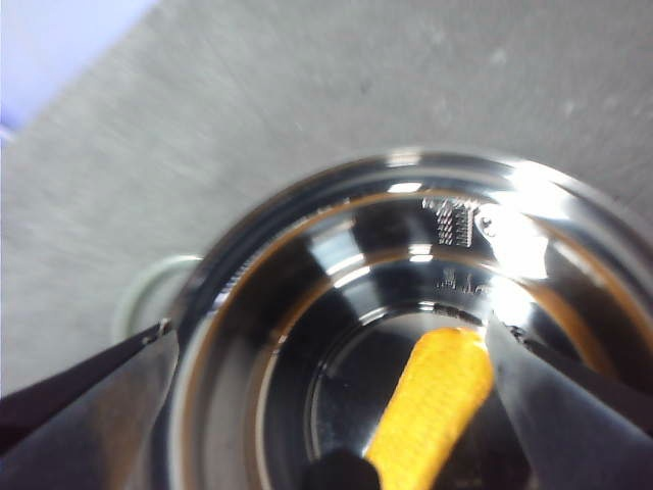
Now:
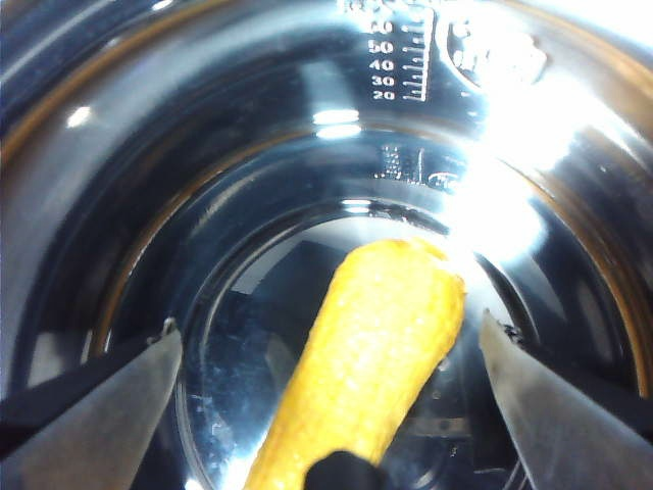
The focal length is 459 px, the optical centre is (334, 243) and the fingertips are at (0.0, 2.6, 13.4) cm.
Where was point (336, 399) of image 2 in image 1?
[416, 418]
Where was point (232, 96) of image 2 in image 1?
[358, 239]
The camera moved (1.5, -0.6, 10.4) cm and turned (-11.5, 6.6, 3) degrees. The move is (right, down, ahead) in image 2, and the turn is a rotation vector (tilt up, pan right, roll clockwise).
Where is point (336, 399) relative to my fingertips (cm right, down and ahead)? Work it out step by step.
Same point in image 1: (416, 418)
Lens distortion: small
Without the rotation = (416, 418) rotated by (11.5, -6.6, -3) degrees = (365, 314)
Parallax in y = 314 − 399 = -85 px
Pixels from centre = 314 − 243 = 71 px
Depth = (focal length × move down − pixels from centre × move ahead) / parallax = (459 × (-0.6) − 71 × 10.4) / (-85) = (-275.4 − 738.4) / (-85) = -1013.8 / (-85) = 11.9 cm
Right of the camera = (x − centre x) × depth / focal length = (336 − 334) × 11.9 / 459 = 0.1 cm
Down from the camera = (y − centre y) × depth / focal length = (399 − 243) × 11.9 / 459 = 4.0 cm
Offset = (right, down, depth) − fingertips = (0.1, 4.0, 11.9) − (0.0, 2.6, 13.4) = (0.1, 1.4, -1.5) cm
Is that point where the fingertips would close? yes
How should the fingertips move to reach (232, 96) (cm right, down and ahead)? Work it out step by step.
Same point in image 1: (358, 239)
Lens distortion: small
Without the rotation = (358, 239) rotated by (11.5, -6.6, -3) degrees = (302, 145)
Parallax in x = 302 − 232 = 70 px
Pixels from centre = 302 − 334 = -32 px
Depth = (focal length × move right − pixels from centre × move ahead) / parallax = (459 × 1.5 − (-32) × 10.4) / 70 = (688.5 − (-332.8)) / 70 = 1021.3 / 70 = 14.6 cm
Right of the camera = (x − centre x) × depth / focal length = (232 − 334) × 14.6 / 459 = -3.2 cm
Down from the camera = (y − centre y) × depth / focal length = (96 − 243) × 14.6 / 459 = -4.7 cm
Offset = (right, down, depth) − fingertips = (-3.2, -4.7, 14.6) − (0.0, 2.6, 13.4) = (-3.2, -7.3, 1.2) cm
Is that point where the fingertips would close? no
